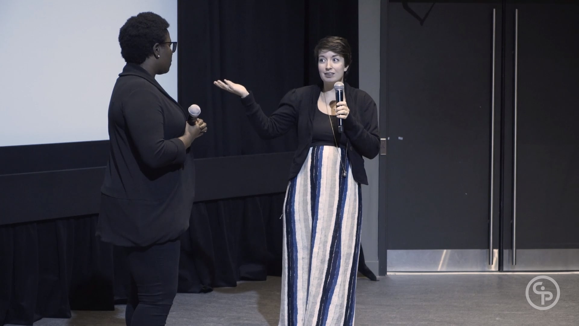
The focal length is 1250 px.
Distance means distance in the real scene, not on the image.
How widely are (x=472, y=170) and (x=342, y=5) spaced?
1.48 m

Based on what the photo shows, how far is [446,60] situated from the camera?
28.5 ft

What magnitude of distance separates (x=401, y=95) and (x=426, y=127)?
0.30m

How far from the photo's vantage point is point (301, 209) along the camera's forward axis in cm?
536

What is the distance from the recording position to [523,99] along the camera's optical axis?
28.8 feet

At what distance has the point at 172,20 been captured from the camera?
776cm

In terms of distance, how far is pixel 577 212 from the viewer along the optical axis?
9016 millimetres

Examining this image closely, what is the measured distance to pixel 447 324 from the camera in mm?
6539

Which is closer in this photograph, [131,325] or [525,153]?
[131,325]

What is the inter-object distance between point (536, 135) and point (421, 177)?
2.86 ft

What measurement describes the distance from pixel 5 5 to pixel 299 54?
2.77 meters

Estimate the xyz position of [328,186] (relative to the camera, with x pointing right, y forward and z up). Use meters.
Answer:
(0.16, 5.25, -0.10)

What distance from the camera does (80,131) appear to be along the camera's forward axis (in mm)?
7086

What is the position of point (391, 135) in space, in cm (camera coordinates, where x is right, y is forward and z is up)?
(72, 879, 20)

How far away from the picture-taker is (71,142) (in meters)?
7.04

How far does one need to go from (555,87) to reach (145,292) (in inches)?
207

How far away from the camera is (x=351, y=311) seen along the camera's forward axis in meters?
5.46

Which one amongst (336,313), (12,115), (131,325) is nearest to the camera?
(131,325)

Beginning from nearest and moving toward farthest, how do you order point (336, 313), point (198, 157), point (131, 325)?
point (131, 325) < point (336, 313) < point (198, 157)

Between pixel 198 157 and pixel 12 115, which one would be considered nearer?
pixel 12 115

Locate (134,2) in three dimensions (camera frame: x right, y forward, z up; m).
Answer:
(-0.92, 7.42, 0.95)

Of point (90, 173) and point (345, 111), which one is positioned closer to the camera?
point (345, 111)

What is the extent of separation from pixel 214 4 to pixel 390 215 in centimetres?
207
